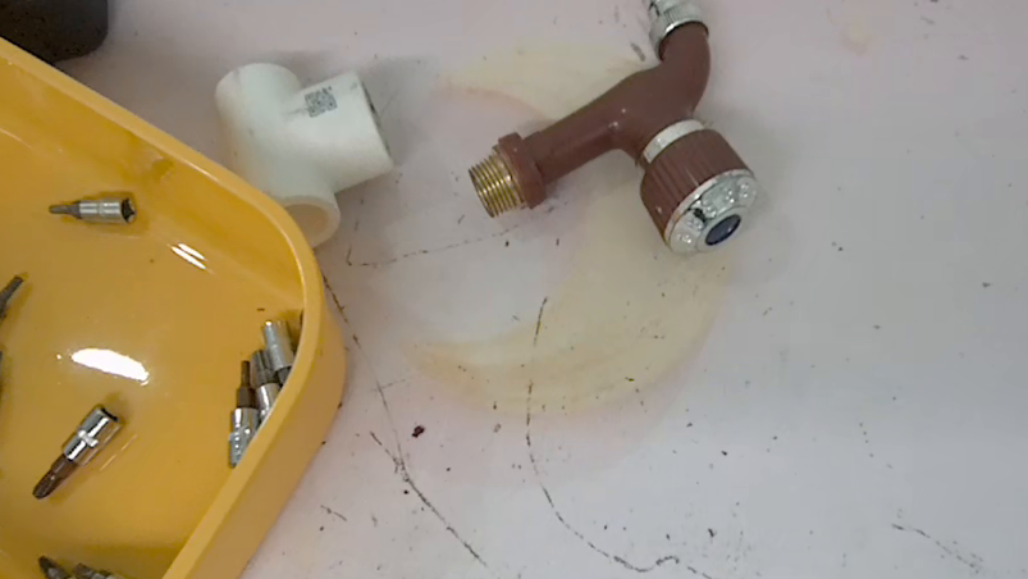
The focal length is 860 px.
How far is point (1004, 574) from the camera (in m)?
0.297
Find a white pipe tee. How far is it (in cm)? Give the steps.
Location: (305, 137)
Endpoints: (276, 64), (339, 226)
Size in pixels = √((339 − 276)² + (226 − 64)²) = 174 px
Physical size ≈ 6.2 cm
Distance = focal length × physical size ÷ size in pixels = 860 × 6.2 ÷ 174 = 30.6 cm
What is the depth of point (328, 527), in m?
0.314
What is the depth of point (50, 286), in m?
0.342
